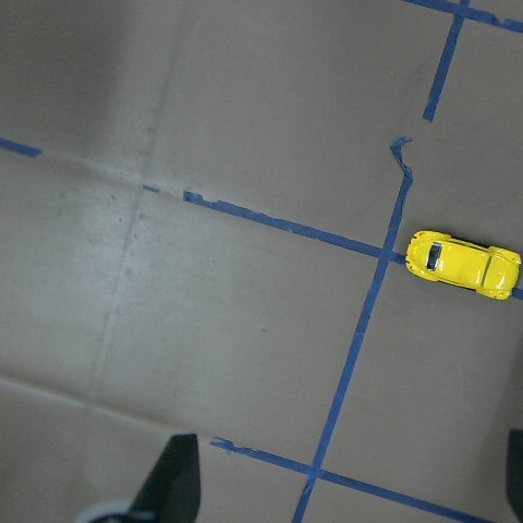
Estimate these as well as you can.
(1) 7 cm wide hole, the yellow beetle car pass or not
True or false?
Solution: true
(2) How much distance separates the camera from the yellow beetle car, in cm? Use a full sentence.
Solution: Measured from the camera, the yellow beetle car is 47.9 cm away.
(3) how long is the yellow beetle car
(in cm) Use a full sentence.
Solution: At full length, the yellow beetle car measures close to 10.5 cm.
